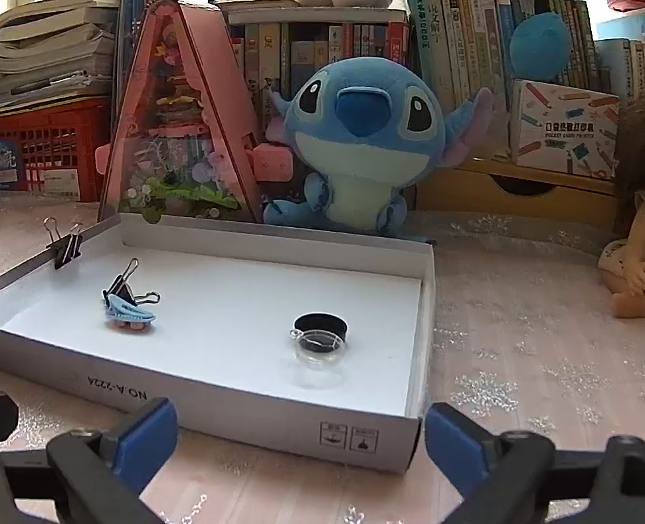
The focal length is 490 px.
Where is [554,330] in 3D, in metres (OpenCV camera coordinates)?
(0.180, 0.051, 0.351)

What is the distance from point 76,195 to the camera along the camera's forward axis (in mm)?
590

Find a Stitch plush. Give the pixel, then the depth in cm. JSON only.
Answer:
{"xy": [359, 137], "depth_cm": 41.7}

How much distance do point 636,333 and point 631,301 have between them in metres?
0.035

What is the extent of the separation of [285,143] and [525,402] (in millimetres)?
336

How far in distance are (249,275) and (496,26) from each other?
0.408 metres

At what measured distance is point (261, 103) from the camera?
1.820ft

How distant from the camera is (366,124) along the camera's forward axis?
412 millimetres

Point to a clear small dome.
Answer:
[322, 353]

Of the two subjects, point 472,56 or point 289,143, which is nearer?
point 289,143

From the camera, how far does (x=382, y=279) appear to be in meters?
0.412

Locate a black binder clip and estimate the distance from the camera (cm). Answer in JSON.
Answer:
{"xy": [123, 283], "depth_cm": 34.4}

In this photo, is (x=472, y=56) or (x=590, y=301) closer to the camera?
(x=590, y=301)

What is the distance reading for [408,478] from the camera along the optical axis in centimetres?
21.7

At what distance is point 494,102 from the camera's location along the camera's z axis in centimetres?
51.0

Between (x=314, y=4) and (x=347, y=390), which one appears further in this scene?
(x=314, y=4)

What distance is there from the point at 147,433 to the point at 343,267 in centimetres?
33.0

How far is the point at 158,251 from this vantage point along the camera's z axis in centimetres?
45.4

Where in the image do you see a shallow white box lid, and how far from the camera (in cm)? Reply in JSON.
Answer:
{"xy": [246, 410], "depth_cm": 22.0}

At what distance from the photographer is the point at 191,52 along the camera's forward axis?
41.4 cm

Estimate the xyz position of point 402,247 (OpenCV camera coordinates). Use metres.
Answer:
(0.067, -0.013, 0.412)
